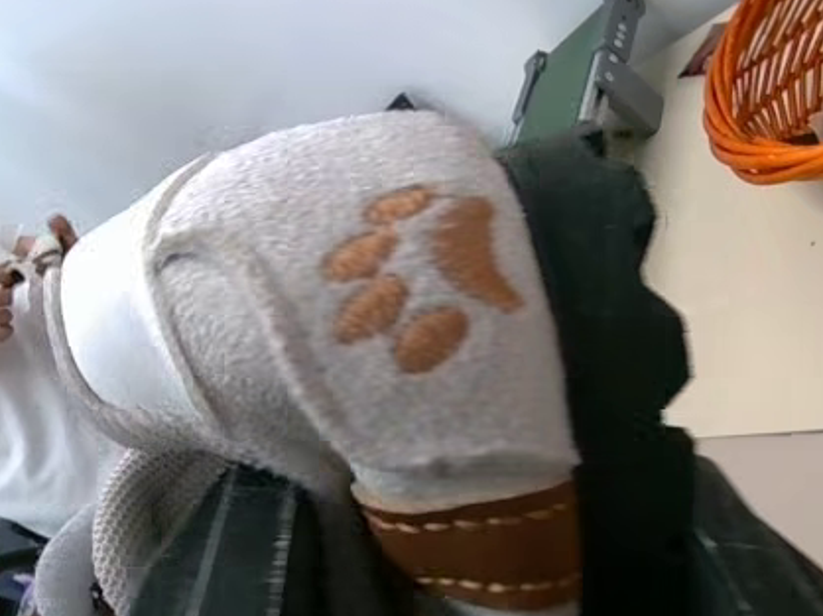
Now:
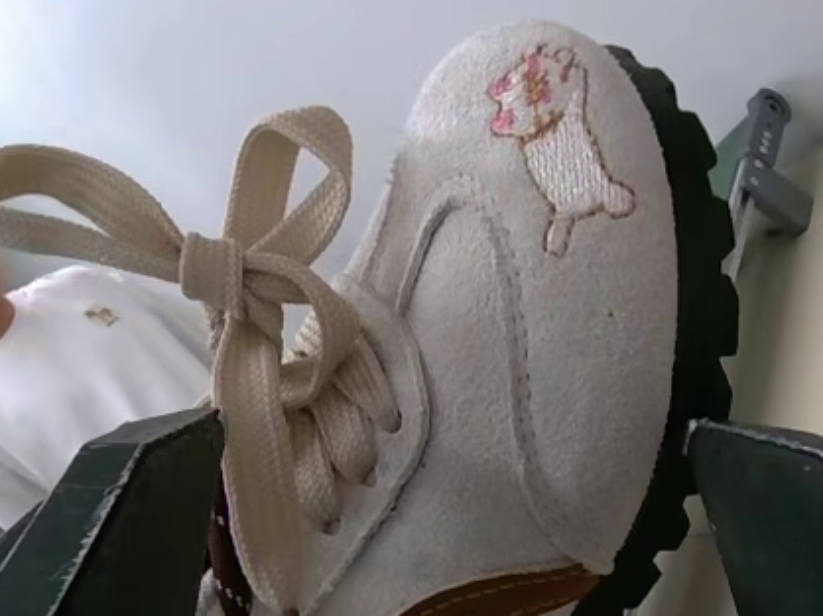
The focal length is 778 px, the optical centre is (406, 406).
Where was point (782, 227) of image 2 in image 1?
[633, 128]
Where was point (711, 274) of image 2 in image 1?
moved
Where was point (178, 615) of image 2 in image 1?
on the gripper
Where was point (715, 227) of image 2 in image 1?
moved
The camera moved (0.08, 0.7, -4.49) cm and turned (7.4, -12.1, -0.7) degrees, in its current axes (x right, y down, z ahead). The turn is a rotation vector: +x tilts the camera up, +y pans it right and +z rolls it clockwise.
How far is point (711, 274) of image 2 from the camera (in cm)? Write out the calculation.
Match in image 1: it moved, so can't triangulate
Estimated depth ≈ 12.5 cm
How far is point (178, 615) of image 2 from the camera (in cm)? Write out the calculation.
Match in image 1: it moves with the camera, so can't triangulate
Estimated depth ≈ 8.1 cm
